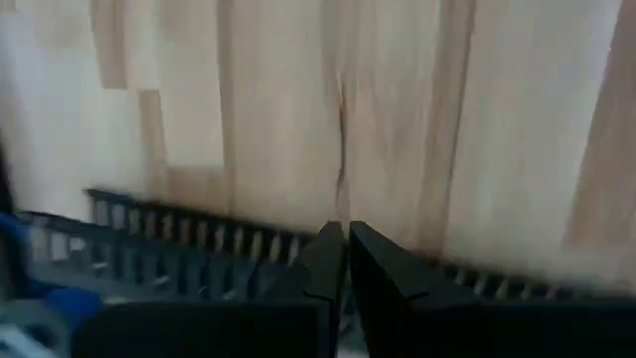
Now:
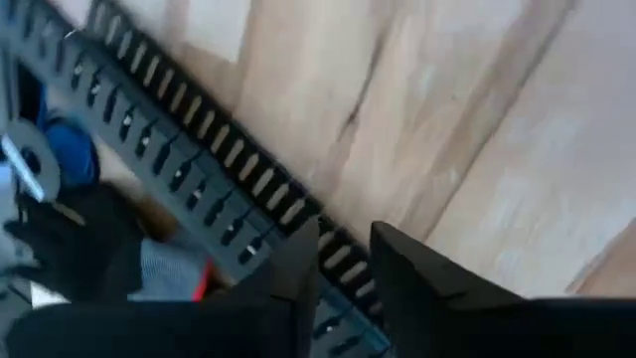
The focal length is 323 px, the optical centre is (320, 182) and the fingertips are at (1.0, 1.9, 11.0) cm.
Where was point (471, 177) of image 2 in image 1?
[458, 166]
